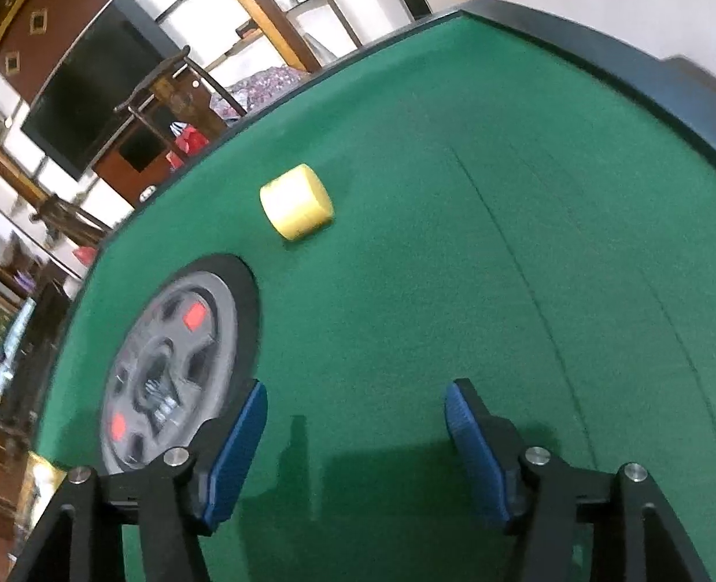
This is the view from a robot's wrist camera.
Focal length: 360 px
[request] Taking 500 mm as the threshold, is the weight plate located at (174,363) beyond it from the camera? Answer yes or no.
[reply] No
[request] From this vantage point, how far off is point (441,114)? Measure in millimeters.
[reply] About 241 mm
[request] So how far away from us is the yellow tape roll located at (296,201) in this picture? Measure in millimeters.
[reply] About 208 mm
[request] How far away from the viewer does point (355,26) sit? Measure in millimeters.
[reply] About 1581 mm
[request] Please compute the straight-line distance between point (87,273) and the green table located at (532,247). Measure in millimeters.
[reply] About 769 mm
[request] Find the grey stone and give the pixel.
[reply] Not in the image
